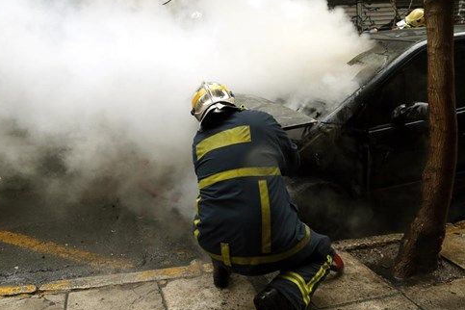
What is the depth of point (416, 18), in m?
5.625
